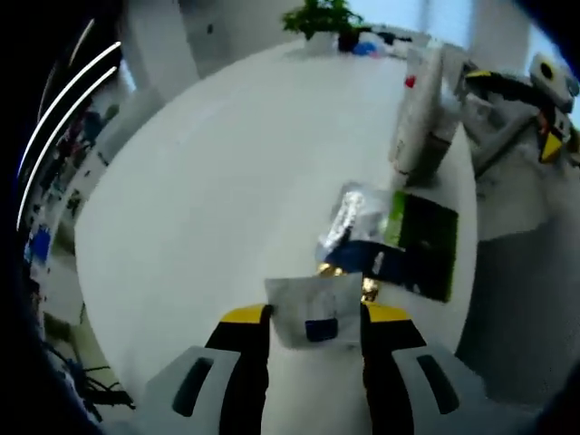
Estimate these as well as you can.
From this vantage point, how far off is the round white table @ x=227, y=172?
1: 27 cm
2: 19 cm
1: 27 cm
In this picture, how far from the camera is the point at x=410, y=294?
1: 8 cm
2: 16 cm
2: 16 cm
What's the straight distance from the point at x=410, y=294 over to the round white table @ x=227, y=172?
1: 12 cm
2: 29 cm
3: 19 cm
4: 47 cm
2: 29 cm
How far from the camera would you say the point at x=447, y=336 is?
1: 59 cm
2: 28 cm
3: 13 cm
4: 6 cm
3: 13 cm
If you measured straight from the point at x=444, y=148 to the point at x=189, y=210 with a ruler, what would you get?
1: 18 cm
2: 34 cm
2: 34 cm
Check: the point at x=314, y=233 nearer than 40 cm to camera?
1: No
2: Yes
2: Yes
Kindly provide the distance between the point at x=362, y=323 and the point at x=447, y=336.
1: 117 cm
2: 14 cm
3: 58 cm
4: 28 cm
2: 14 cm
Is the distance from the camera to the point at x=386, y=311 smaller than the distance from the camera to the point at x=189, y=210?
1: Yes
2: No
1: Yes
